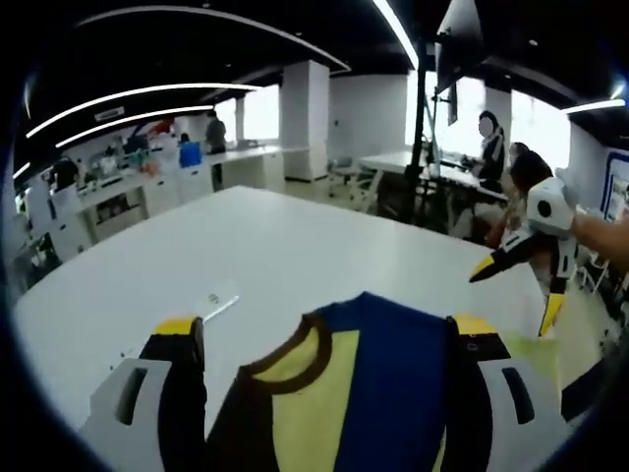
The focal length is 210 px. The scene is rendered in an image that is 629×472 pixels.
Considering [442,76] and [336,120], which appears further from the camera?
[336,120]

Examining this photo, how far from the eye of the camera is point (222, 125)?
3.62m

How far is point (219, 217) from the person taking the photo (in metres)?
0.59

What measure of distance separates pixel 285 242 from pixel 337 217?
196mm

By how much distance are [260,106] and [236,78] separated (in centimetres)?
109.8

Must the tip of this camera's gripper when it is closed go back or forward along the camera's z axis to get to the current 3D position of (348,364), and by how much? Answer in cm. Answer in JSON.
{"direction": "forward", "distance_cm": 8.2}

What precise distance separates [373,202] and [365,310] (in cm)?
214.9

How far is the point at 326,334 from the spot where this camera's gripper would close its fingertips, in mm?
146

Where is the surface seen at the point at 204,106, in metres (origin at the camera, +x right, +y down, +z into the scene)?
(-3.714, -3.935, 4.904)

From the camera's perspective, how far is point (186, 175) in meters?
1.75

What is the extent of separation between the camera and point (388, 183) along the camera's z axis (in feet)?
6.93

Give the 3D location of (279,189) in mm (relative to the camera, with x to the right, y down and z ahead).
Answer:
(-667, -655, 3100)

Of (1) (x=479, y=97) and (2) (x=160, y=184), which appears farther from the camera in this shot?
(1) (x=479, y=97)

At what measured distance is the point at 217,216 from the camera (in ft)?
1.94

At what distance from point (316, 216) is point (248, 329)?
1.332ft

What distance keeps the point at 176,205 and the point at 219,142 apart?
2.59 m

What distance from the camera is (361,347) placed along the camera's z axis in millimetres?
227

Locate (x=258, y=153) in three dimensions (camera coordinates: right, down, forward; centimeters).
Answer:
(-86.3, -105.0, 257.5)

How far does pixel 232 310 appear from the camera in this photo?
0.28 meters

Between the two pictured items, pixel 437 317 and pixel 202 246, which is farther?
pixel 202 246

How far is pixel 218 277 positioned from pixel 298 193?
3.14m

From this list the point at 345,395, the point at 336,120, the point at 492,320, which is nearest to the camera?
the point at 345,395

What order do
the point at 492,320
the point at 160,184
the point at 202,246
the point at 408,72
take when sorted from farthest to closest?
the point at 408,72, the point at 160,184, the point at 202,246, the point at 492,320

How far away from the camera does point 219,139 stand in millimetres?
3648

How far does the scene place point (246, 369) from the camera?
0.623 ft

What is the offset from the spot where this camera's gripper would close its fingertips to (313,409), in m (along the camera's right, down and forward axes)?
(-0.008, 0.129, 0.030)

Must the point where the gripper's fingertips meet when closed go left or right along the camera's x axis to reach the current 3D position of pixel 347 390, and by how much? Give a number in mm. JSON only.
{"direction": "right", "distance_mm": 28}
